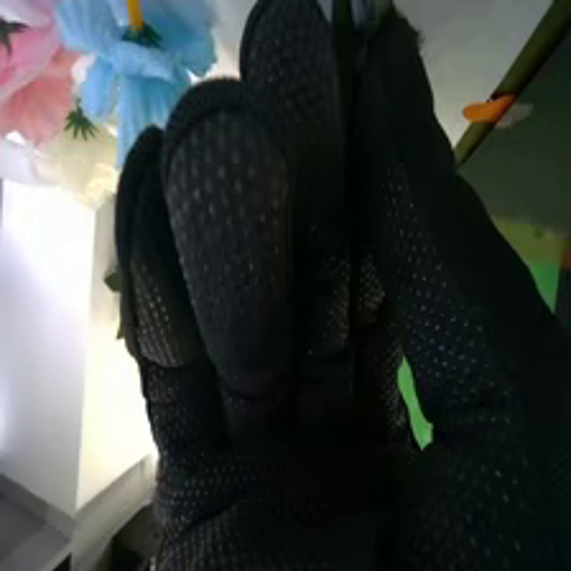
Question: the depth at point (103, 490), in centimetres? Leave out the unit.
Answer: 304.9

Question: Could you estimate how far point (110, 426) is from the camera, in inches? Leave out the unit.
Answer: 120.0

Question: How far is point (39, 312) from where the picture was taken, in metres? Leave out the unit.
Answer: 2.715

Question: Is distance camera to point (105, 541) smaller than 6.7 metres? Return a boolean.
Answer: true

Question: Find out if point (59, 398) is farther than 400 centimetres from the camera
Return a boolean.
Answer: false

